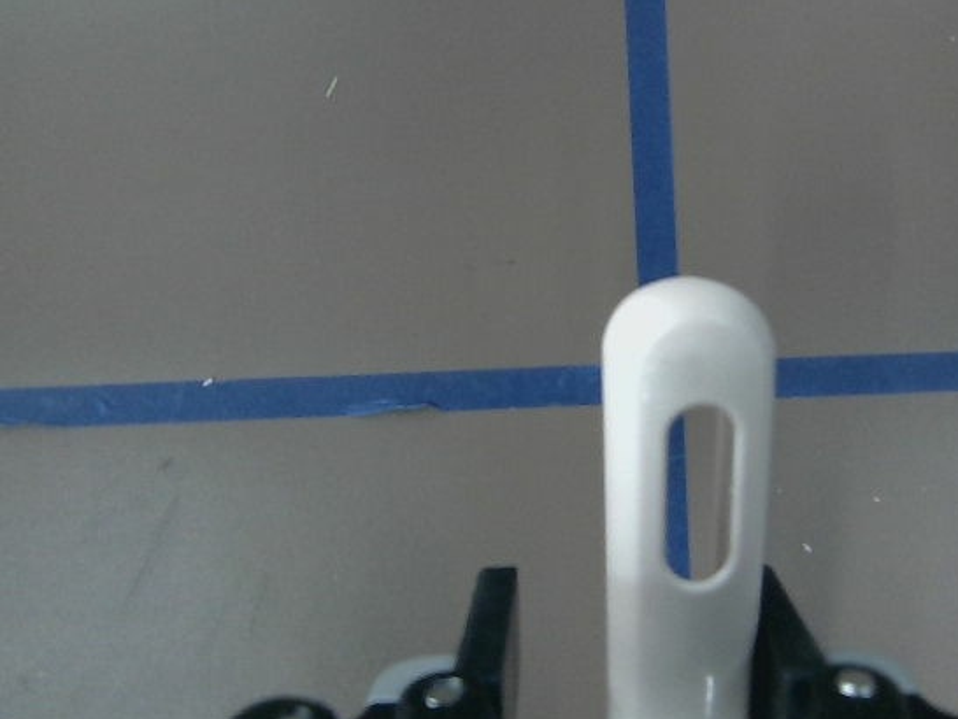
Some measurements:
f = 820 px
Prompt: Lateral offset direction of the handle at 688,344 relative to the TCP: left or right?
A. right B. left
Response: A

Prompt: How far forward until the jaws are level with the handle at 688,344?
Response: 7 mm

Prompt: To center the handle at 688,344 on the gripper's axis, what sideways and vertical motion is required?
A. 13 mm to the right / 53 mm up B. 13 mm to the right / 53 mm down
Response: A

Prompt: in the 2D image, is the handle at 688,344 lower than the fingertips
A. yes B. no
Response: B

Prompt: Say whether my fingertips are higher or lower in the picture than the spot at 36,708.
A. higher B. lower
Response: A

